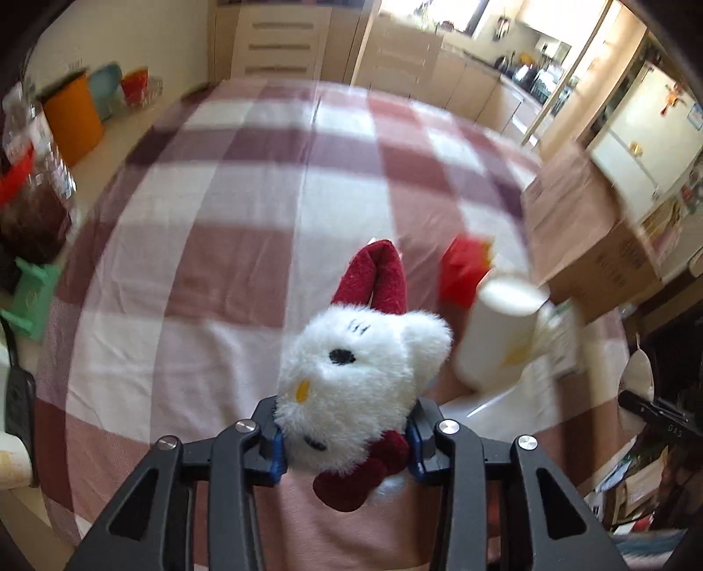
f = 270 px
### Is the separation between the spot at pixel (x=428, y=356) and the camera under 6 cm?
No

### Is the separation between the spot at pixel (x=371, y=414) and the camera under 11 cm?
Yes

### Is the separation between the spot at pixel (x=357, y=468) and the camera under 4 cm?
No

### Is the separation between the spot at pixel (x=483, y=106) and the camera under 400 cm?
Yes

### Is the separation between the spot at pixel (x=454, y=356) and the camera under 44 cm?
Yes

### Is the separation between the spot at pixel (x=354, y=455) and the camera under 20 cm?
Yes

